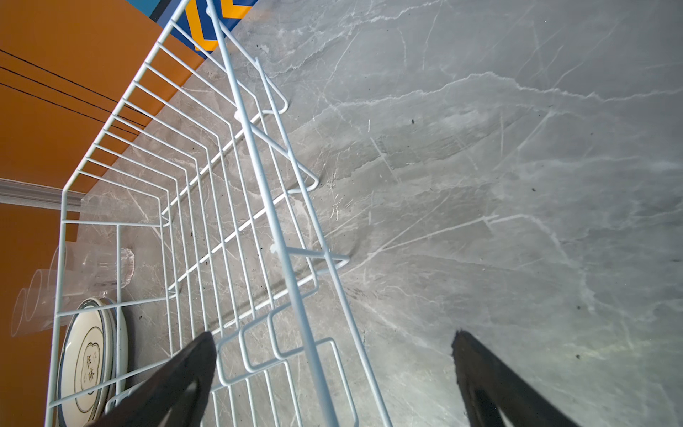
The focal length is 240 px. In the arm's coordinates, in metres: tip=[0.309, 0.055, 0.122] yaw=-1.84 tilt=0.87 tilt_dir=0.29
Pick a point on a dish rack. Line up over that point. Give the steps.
Dish rack: at (188, 168)
Going straight down, the gripper lands at: (406, 306)
Offset right in the picture ≈ -0.338 m
Offset up in the picture ≈ 0.180 m
Picture right, in the arm's axes = (cos(yaw), sin(yaw)) = (cos(-1.84), sin(-1.84)) = (-0.266, -0.964)
Picture up, in the arm's axes = (-sin(yaw), cos(yaw)) = (0.964, -0.266)
Move = offset right × picture right + offset up × picture up = -0.338 × (-0.266, -0.964) + 0.180 × (0.964, -0.266) = (0.263, 0.278) m
Target = tip + move = (0.309, 0.055) + (0.263, 0.278) = (0.572, 0.333) m
Distance to move = √(0.263² + 0.278²) = 0.383 m
Lined up before the move (within 0.02 m)? 0.383 ≥ 0.02, so no
